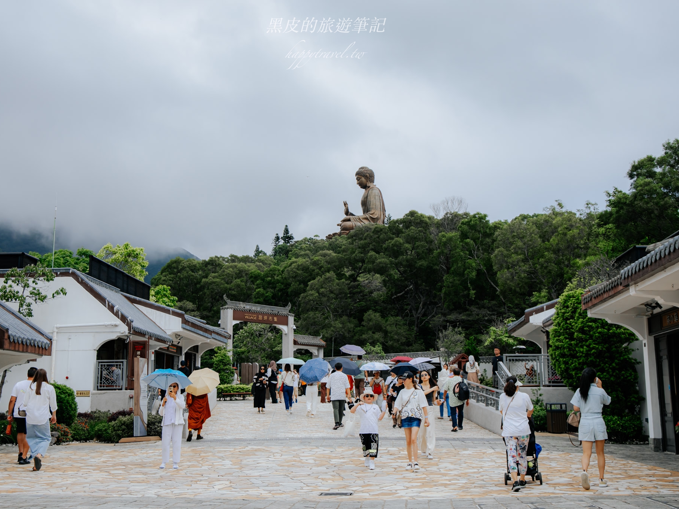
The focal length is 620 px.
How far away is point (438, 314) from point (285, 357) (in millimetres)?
12605

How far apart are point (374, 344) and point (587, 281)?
20.8 m

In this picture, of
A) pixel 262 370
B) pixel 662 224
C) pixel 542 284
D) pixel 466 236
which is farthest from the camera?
pixel 466 236

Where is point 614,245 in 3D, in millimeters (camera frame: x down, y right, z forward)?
(-473, 14623, 33286)

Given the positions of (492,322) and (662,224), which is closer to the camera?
(662,224)

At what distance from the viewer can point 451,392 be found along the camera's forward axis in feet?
52.6

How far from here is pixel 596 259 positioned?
97.5 feet

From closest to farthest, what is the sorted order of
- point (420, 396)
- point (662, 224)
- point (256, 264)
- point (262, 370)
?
point (420, 396) < point (262, 370) < point (662, 224) < point (256, 264)

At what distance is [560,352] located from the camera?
1509 centimetres

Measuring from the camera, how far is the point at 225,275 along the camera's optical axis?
53024 mm

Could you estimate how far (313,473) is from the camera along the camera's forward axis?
9.70m

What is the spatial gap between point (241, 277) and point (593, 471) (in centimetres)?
4648

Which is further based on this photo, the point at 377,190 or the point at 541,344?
the point at 377,190

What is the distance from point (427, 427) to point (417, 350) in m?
33.3

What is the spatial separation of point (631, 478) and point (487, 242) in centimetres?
3738

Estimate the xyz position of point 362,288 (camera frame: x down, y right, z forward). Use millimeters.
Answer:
(2636, 1752, 47579)

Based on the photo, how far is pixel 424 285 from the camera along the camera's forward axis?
157ft

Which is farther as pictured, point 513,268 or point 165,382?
point 513,268

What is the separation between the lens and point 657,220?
3052cm

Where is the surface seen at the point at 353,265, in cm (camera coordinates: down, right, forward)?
(87, 111, 4969)

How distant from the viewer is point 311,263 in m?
50.0

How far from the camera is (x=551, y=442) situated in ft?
45.8

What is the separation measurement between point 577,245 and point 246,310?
20261 millimetres
